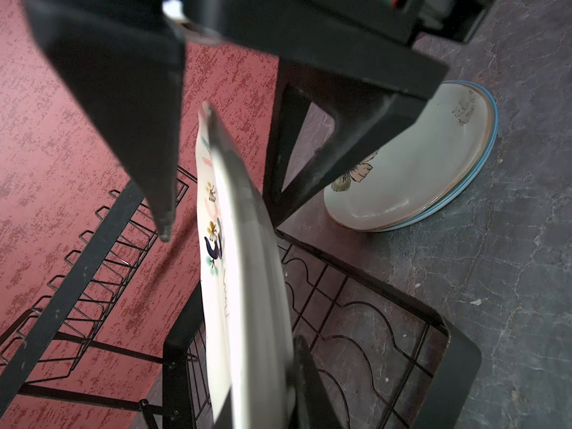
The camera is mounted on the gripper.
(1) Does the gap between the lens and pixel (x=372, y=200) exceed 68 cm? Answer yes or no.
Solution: no
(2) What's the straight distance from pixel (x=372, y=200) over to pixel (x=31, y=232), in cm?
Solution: Roughly 62.3 cm in a straight line.
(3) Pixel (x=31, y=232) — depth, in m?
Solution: It's about 0.448 m away.
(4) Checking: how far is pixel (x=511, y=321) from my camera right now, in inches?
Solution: I'd say 7.0 in.
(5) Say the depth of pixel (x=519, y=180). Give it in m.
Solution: The depth is 0.216 m.
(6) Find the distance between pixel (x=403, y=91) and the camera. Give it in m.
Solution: That's 0.062 m.
